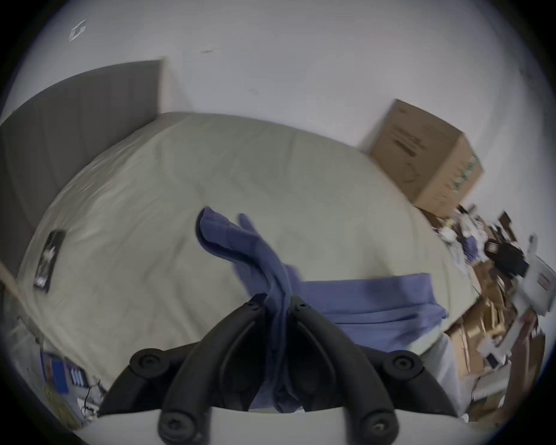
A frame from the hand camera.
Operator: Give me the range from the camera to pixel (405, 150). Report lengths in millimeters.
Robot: 773
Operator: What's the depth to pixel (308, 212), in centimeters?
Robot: 43.8
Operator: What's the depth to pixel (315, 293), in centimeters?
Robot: 28.2
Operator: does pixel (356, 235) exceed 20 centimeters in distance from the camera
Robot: yes
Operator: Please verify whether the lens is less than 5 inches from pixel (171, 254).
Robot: no
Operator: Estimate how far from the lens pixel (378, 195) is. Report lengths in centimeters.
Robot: 64.8
